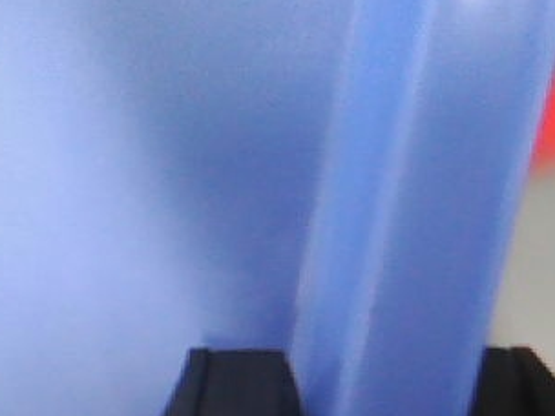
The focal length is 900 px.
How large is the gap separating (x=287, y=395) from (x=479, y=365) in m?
0.022

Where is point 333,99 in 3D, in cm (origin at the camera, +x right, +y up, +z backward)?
(0.8, 1.6, -13.2)

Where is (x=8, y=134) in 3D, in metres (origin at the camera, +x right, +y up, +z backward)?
(-0.038, 0.010, -0.130)

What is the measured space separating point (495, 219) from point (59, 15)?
0.213 feet

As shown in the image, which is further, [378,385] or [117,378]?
[117,378]

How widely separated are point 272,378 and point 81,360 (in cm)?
5.2

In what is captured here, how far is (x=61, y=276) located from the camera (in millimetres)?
139

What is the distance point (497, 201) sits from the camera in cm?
9.7

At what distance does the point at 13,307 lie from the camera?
14.1 cm

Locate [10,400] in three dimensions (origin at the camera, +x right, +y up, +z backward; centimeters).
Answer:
(-4.1, -3.0, -14.7)

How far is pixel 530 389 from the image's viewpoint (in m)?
0.097

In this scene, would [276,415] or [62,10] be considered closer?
[276,415]

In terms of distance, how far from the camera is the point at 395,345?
0.094 metres

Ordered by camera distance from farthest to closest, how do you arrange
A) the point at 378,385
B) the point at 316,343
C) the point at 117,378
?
the point at 117,378 → the point at 316,343 → the point at 378,385

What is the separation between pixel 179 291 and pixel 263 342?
0.016 meters

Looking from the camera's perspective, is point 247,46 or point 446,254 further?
point 247,46

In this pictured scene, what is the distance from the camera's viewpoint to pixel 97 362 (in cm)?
14.6

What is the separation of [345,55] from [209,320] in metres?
0.047

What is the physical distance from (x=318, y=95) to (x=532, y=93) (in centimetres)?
4.2

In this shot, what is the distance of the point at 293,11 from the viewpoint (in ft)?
0.413

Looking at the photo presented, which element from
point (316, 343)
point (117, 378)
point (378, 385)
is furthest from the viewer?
point (117, 378)

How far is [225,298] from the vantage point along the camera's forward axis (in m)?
0.143

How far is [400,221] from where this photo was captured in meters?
0.098
